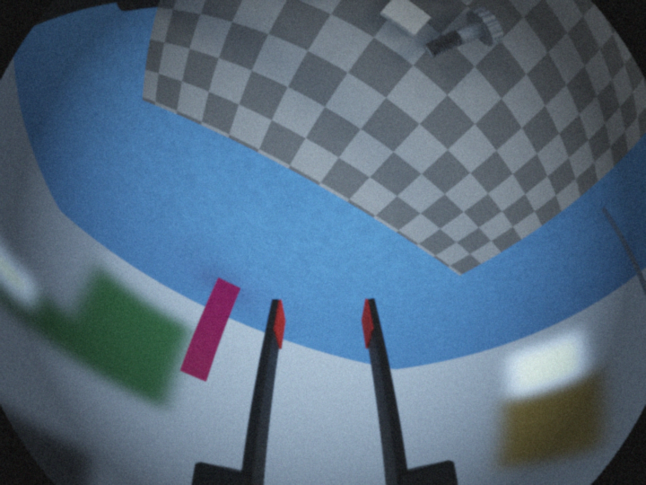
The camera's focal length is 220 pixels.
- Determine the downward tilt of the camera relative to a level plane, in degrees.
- ~39°
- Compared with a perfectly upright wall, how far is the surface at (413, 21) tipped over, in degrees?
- ~90°
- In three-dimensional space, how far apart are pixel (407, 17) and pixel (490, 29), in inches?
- ~4 in
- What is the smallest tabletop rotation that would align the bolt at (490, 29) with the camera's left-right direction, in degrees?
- ~42°
